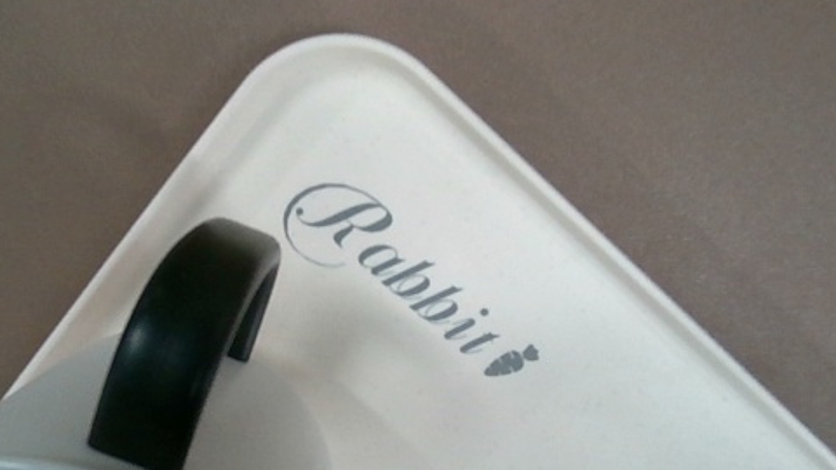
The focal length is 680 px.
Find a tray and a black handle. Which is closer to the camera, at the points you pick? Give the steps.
Tray: at (552, 453), depth ≈ 21.5 cm
Black handle: at (204, 300), depth ≈ 10.7 cm
Compare the depths: 10.7 < 21.5
Closer to the camera: black handle
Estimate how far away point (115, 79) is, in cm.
19.5
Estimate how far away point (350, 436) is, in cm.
21.8
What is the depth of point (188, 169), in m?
0.19
